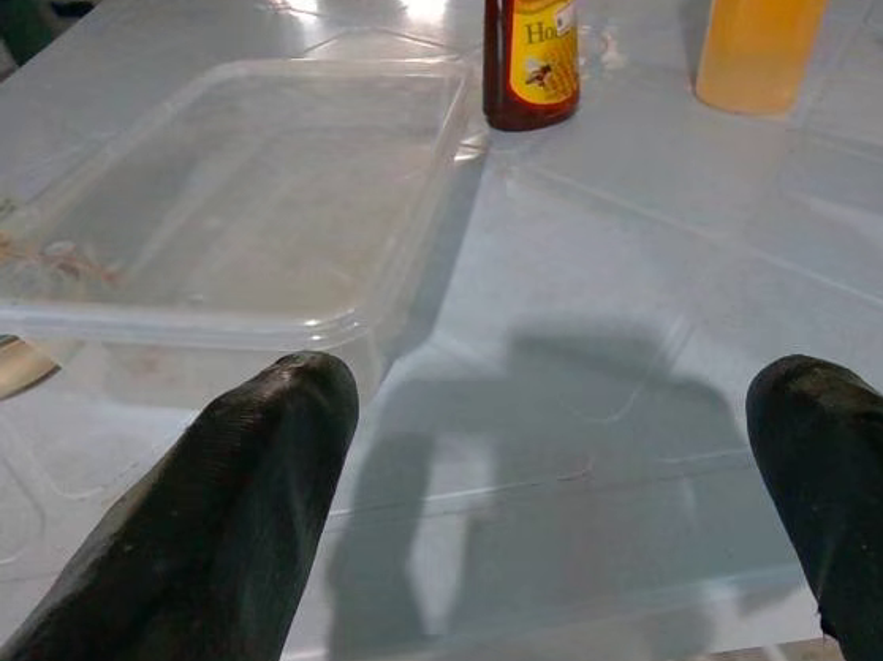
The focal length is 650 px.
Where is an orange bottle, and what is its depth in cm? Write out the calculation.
Position in the image: (529, 75)
Endpoints: (485, 53), (576, 53)
Size in the image = 576 − 485 = 91 px
True size ≈ 4.6 cm
Distance from the camera = focal length × true size ÷ size in the image = 650 × 4.6 ÷ 91 = 32.9 cm
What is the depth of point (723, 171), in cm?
30.1
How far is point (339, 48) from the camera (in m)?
0.463
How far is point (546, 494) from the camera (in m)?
0.171
